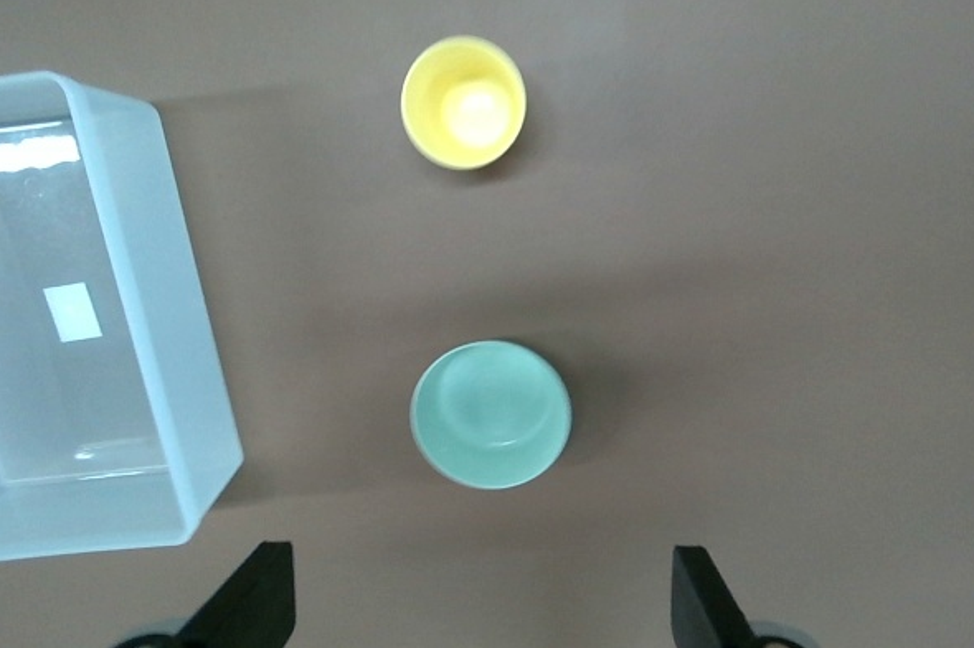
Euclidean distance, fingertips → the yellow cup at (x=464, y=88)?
0.379 m.
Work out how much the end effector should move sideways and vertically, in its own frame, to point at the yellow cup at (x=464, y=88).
Left: 0.036 m / up: 0.200 m.
